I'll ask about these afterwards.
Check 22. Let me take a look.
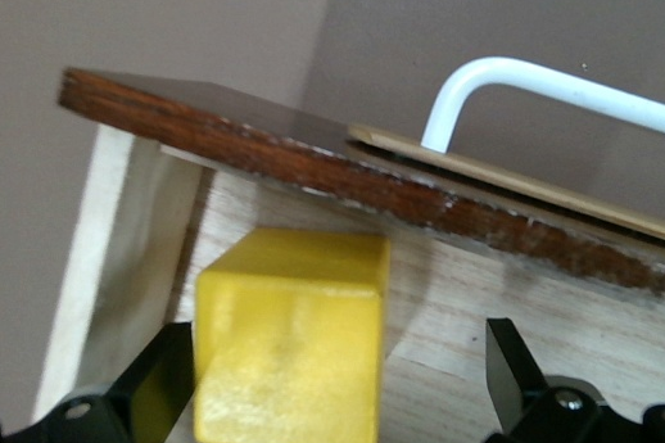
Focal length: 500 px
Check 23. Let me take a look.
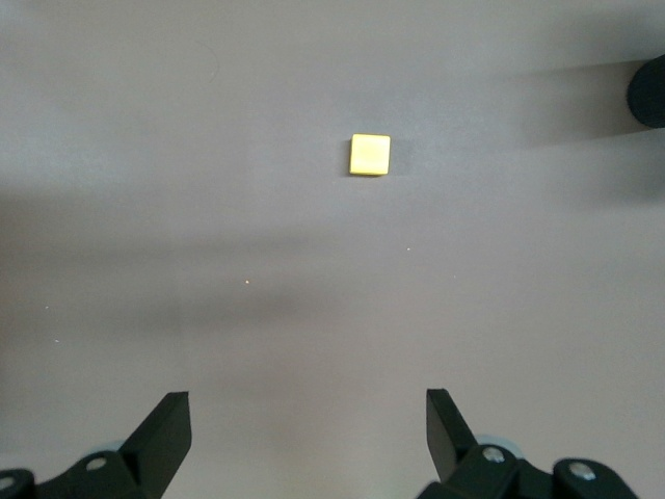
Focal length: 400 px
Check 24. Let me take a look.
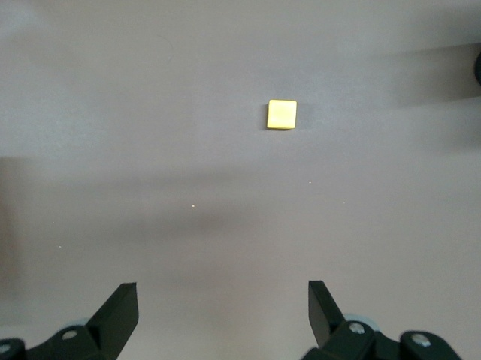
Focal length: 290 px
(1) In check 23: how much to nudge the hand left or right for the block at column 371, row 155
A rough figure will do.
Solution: right: 62 millimetres
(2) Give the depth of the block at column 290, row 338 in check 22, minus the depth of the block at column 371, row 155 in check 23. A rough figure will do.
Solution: -398 millimetres
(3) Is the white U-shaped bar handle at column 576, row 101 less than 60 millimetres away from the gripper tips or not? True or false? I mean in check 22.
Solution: false
